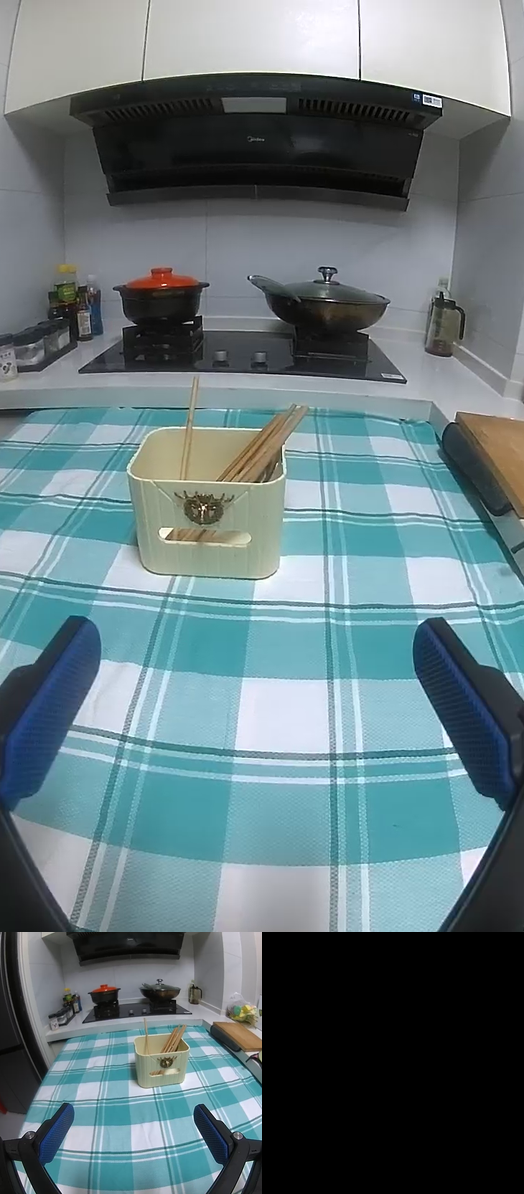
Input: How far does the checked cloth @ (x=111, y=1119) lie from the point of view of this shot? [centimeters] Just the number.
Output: 37
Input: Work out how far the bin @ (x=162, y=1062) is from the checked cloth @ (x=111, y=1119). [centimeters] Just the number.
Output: 21
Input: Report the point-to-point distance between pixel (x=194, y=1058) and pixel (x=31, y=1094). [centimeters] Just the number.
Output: 125
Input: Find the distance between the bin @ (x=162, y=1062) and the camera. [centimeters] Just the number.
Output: 40
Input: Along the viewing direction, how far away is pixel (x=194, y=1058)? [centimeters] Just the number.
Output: 57
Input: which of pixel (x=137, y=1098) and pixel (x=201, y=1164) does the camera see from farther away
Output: pixel (x=137, y=1098)
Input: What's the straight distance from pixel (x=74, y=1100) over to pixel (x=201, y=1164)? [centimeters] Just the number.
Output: 41
